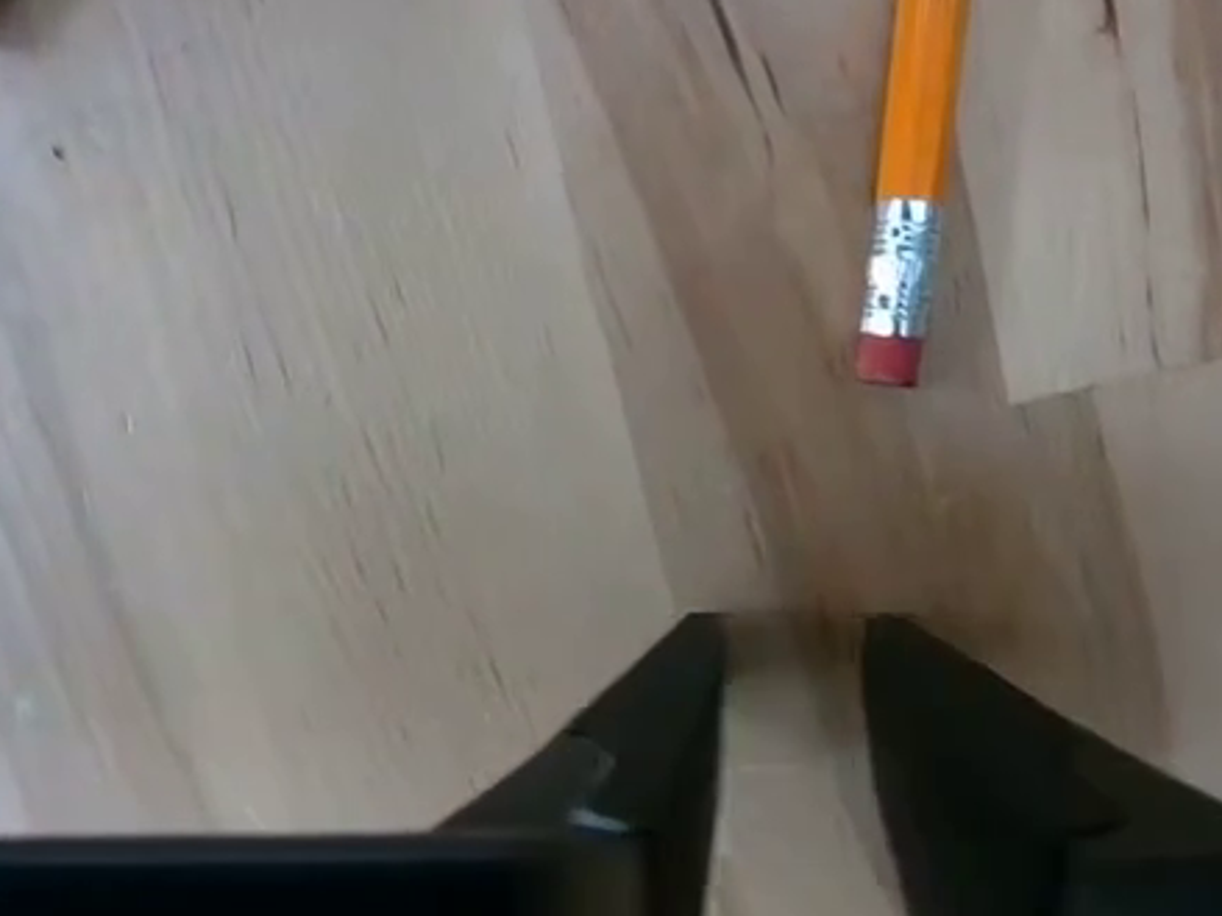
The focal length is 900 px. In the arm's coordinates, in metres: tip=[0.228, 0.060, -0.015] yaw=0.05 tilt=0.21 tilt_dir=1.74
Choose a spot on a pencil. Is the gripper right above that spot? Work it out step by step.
Pencil: pixel (908, 96)
Spot straight below the gripper: (809, 656)
Offset right in the image ≈ 0.010 m
Offset up in the image ≈ 0.064 m
Image right, in the arm's axes = (cos(yaw), sin(yaw)) = (cos(0.05), sin(0.05)) = (0.999, 0.050)
Image up, in the arm's axes = (-sin(yaw), cos(yaw)) = (-0.050, 0.999)
Move = offset right · image right + offset up · image up = 0.010 · (0.999, 0.050) + 0.064 · (-0.050, 0.999) = (0.007, 0.064) m
Goal = tip + move = (0.228, 0.060) + (0.007, 0.064) = (0.235, 0.124) m
Distance to move = √(0.007² + 0.064²) = 0.064 m
Lined up (within 0.02 m)? 0.064 ≥ 0.02, so no
